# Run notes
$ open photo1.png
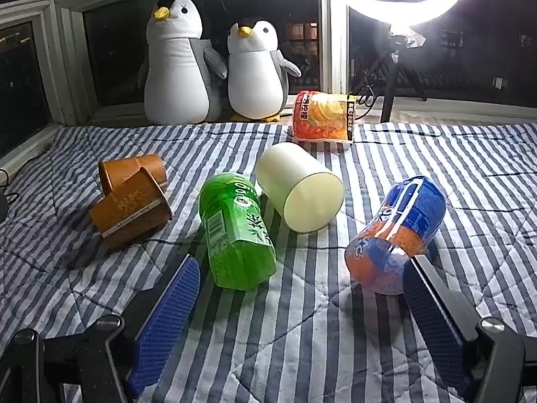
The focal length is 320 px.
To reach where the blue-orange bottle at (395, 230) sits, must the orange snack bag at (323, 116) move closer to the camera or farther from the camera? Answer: closer
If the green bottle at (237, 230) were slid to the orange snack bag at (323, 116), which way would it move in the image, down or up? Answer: up
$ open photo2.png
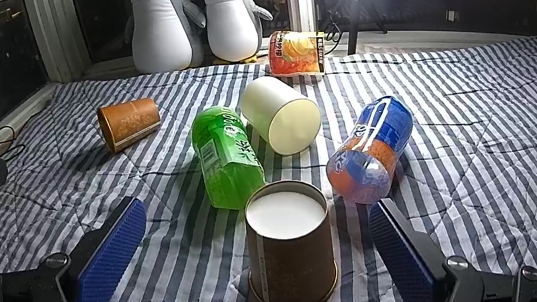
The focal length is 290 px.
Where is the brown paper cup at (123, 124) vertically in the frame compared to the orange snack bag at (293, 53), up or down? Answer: down
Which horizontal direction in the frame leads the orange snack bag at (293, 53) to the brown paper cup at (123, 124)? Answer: left
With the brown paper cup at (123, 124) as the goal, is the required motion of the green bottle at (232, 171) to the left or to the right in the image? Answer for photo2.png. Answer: left
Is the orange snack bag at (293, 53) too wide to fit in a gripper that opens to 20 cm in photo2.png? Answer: no
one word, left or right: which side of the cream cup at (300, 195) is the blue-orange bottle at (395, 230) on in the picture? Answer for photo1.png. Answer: right
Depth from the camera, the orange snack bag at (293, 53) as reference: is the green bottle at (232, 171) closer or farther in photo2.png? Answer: closer
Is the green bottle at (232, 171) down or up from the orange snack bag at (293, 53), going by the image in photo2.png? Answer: down
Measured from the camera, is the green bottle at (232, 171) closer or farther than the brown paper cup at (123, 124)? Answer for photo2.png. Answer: closer
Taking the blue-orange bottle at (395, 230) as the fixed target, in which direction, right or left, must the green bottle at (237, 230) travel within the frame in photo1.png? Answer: right
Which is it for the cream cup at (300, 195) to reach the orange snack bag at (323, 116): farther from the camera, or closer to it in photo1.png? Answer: farther
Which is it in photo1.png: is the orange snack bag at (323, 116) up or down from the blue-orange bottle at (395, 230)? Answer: up
